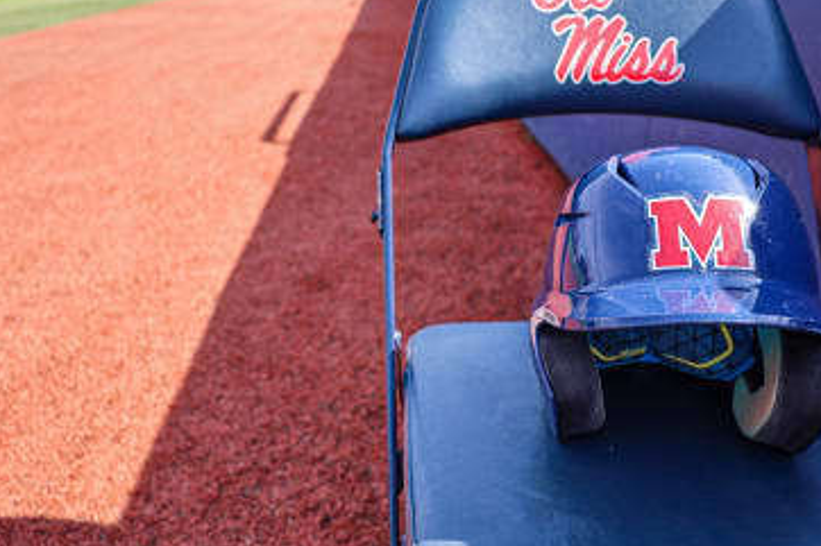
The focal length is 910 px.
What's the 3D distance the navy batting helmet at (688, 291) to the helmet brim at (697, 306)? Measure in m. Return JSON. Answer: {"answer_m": 0.024}
